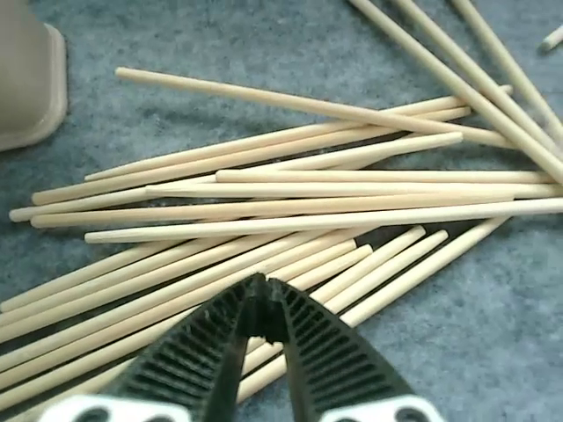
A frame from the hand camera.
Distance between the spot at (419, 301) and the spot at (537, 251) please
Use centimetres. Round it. Around 5 cm, point to point.
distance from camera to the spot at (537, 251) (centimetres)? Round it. That's 15 cm.
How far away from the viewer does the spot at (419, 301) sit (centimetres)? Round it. 15 cm.
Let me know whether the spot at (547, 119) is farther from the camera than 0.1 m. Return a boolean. true
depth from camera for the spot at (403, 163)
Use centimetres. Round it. I'd estimate 16 cm.
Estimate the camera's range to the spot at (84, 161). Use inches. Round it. I'd estimate 7 in.
